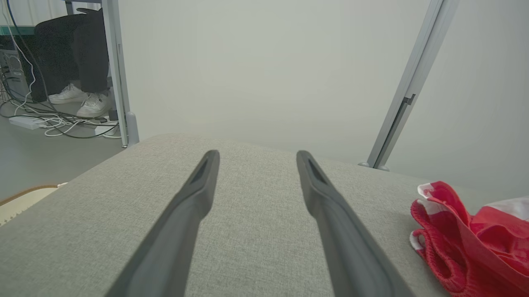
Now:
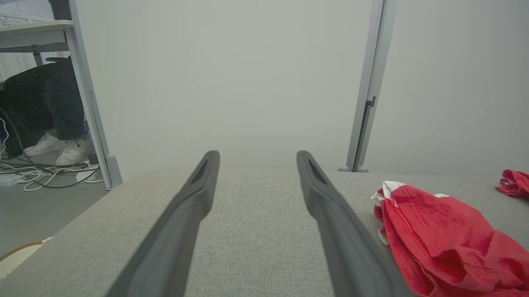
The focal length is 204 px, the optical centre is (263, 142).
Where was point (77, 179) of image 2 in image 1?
[95, 132]
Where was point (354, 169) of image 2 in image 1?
[375, 167]
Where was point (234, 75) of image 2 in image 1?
[267, 48]
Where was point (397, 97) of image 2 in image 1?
[438, 98]
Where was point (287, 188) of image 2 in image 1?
hidden
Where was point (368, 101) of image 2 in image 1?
[405, 98]
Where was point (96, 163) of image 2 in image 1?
[116, 120]
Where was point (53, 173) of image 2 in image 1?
[73, 123]
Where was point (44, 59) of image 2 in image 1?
[75, 9]
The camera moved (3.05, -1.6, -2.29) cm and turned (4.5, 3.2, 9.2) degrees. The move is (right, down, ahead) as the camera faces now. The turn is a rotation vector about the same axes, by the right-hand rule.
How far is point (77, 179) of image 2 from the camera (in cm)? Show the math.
Same point in image 1: (95, 132)
Lens distortion: too large to triangulate
Estimated depth ≈ 115.3 cm
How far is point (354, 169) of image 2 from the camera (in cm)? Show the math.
Same point in image 1: (375, 167)
Lens distortion: small
Without the rotation = (375, 167) rotated by (-4.5, -3.2, -9.2) degrees = (365, 165)
Disparity in x = 365 - 354 = 11 px
Pixels from centre = 365 - 263 = 102 px
Depth = (focal length * move right - pixels from centre * move ahead) / disparity = (204 * 3.05 - 102 * (-2.29)) / 11 = (622.2 - (-233.58)) / 11 = 855.78 / 11 = 77.8 cm
